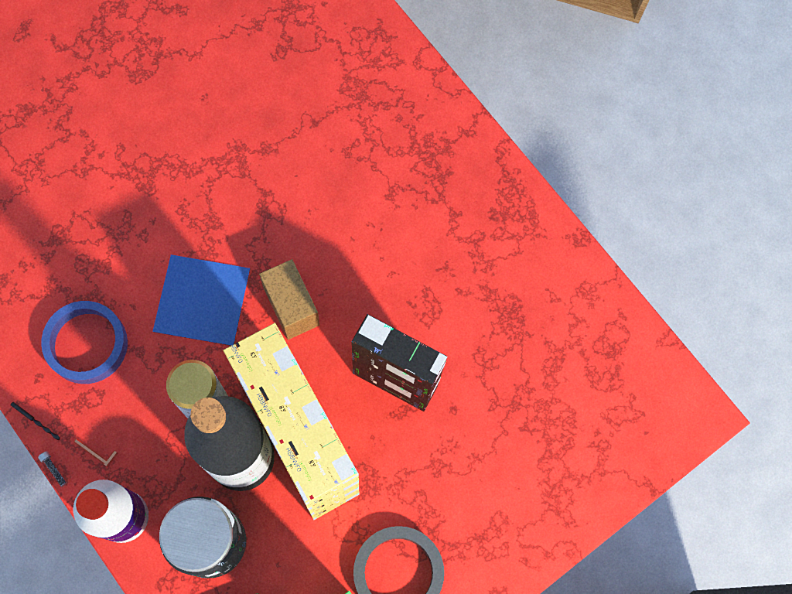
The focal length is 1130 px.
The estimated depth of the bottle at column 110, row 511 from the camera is 1.2m.
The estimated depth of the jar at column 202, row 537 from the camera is 1.2m.
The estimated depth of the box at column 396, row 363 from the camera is 1.2m.
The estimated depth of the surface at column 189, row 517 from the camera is 1.2m.
